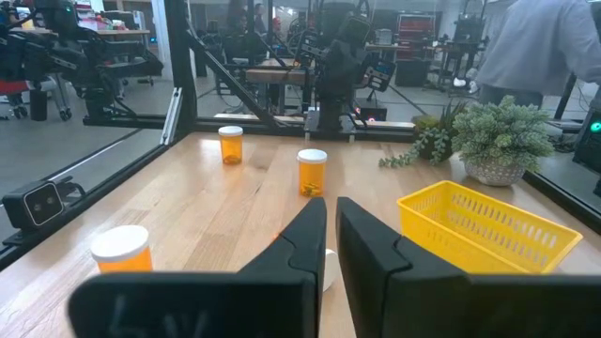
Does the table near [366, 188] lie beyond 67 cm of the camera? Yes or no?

no

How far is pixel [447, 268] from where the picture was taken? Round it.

6 cm, roughly.

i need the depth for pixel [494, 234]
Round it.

I'd say 37 cm.

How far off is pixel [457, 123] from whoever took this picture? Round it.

It's about 52 cm away.

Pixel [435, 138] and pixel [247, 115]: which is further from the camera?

Pixel [247, 115] is deeper.

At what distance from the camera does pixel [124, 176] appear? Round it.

Depth: 52 cm.

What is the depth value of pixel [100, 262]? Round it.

Close to 25 cm.

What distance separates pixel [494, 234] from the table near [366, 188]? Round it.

Close to 19 cm.

